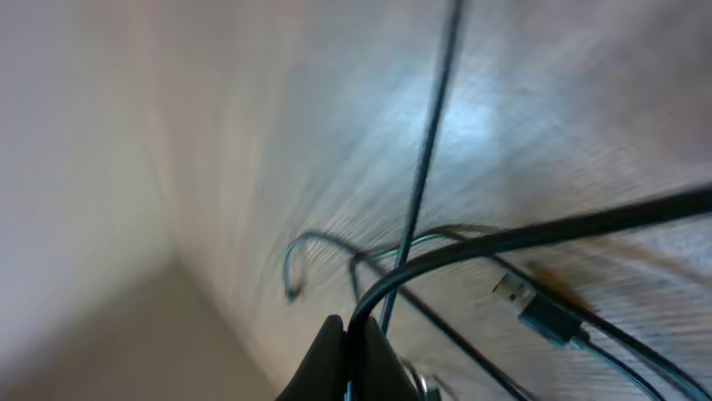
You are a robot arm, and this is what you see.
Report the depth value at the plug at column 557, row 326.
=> 12.9 cm
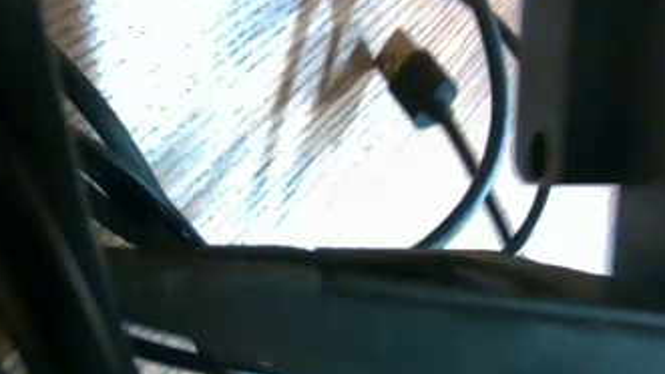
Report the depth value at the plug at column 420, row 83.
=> 18.7 cm
